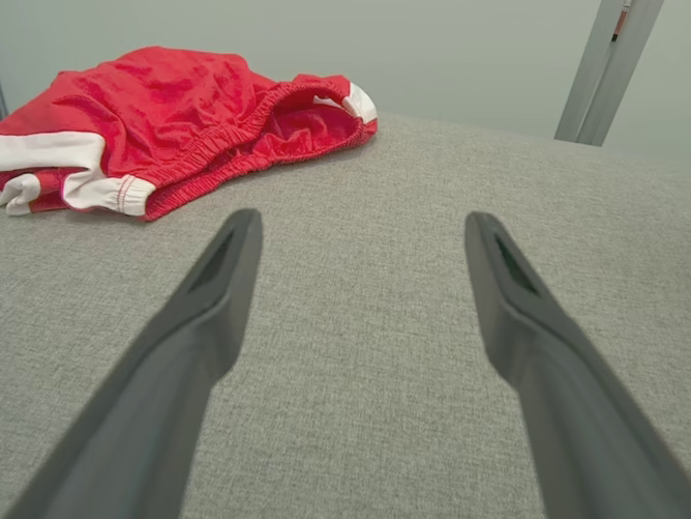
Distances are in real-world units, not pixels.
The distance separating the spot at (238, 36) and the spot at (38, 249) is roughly 573 mm.
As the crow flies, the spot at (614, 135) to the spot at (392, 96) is 346 mm.
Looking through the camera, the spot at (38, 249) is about 282 mm away.
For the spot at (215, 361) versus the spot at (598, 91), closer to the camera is the spot at (215, 361).
